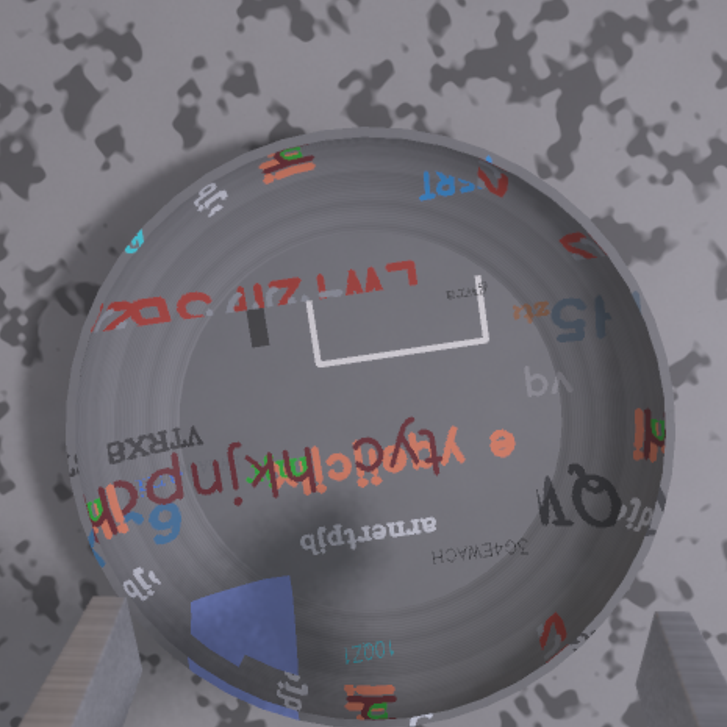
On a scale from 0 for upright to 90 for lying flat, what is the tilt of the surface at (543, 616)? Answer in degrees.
45
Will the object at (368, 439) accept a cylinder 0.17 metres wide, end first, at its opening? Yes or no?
no
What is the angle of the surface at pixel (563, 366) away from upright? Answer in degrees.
60
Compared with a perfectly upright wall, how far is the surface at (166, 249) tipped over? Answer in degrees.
39
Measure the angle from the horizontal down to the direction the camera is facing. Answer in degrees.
85
